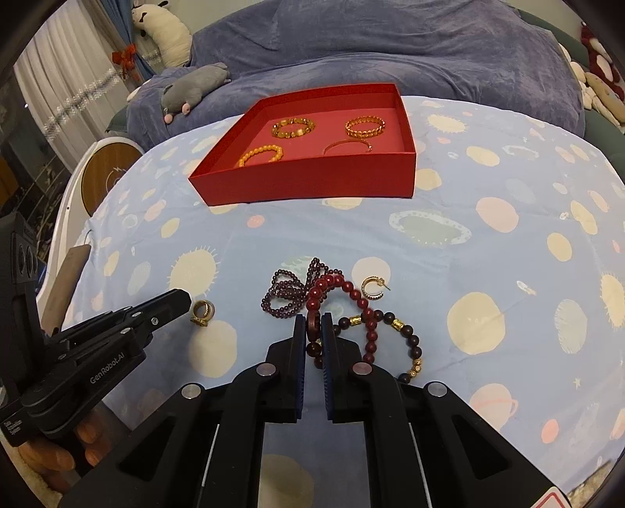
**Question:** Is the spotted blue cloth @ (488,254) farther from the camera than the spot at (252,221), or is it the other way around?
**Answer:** Farther: the spot at (252,221)

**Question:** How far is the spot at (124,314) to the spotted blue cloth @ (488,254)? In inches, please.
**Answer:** Approximately 11.2 inches.

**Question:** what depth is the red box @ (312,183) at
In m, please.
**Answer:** Approximately 0.220 meters.

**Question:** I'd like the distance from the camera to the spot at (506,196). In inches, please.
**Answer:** 7.3 inches or so.

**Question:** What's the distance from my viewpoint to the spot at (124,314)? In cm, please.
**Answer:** Maybe 13.2 centimeters.

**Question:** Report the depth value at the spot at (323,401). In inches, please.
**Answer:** Looks like 5.4 inches.

